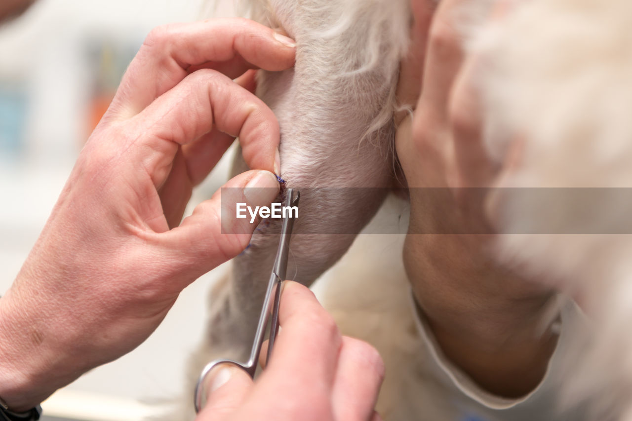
| the surgical scissors @ (x=266, y=308) z distance from camera (centimetres) | 32.2 |
